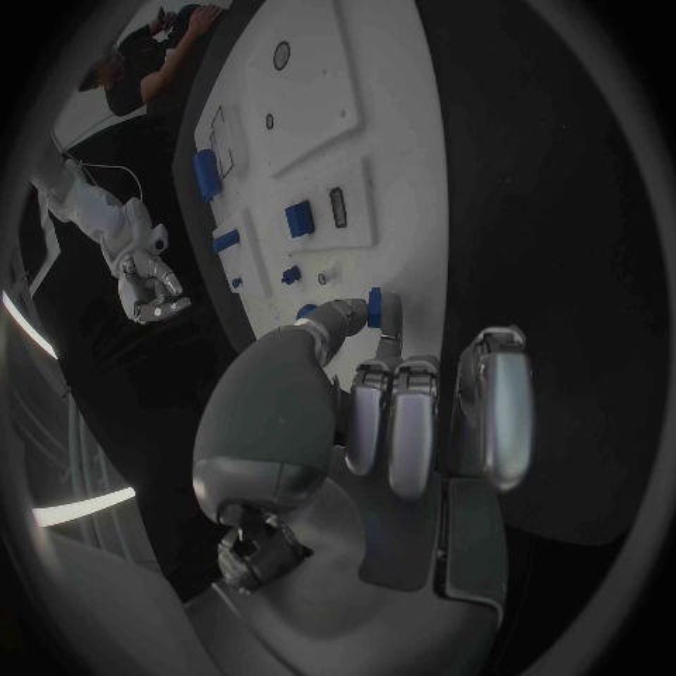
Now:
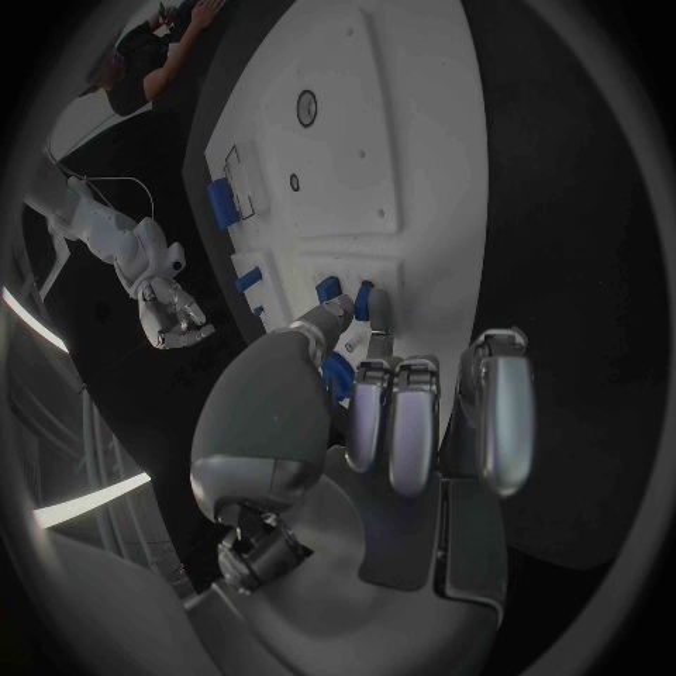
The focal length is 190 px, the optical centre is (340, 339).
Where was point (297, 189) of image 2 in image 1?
[272, 126]
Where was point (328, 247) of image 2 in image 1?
[300, 176]
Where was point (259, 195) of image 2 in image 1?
[239, 149]
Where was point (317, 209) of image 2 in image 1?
[288, 136]
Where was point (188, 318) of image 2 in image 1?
[165, 291]
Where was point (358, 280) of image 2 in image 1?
[326, 192]
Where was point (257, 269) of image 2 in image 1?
[234, 231]
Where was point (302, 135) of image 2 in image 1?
[276, 77]
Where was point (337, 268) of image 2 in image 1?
[306, 188]
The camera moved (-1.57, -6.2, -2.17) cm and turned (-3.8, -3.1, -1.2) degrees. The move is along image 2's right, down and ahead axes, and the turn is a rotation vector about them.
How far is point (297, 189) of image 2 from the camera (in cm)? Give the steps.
Same point in image 1: (272, 126)
Lens distortion: too large to triangulate
Estimated depth ≈ 13.7 cm
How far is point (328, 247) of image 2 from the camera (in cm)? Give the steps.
Same point in image 1: (300, 176)
Lens distortion: too large to triangulate
Estimated depth ≈ 15.9 cm
